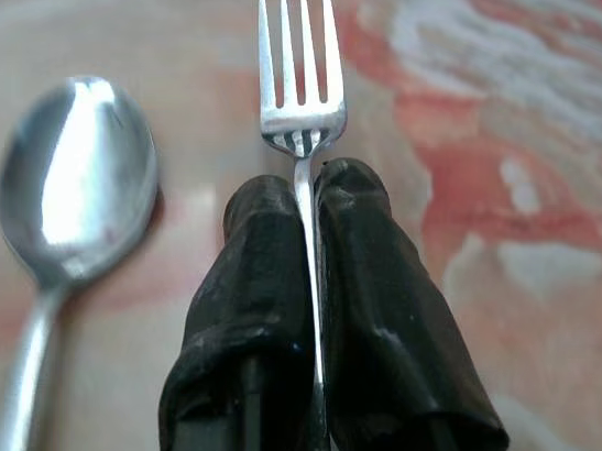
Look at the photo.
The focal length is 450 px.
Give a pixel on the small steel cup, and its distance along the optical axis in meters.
I can't answer that: there isn't a small steel cup in the photo.
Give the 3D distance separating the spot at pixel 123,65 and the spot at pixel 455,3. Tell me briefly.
That's roughly 0.167 meters.
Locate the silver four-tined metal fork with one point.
304,117
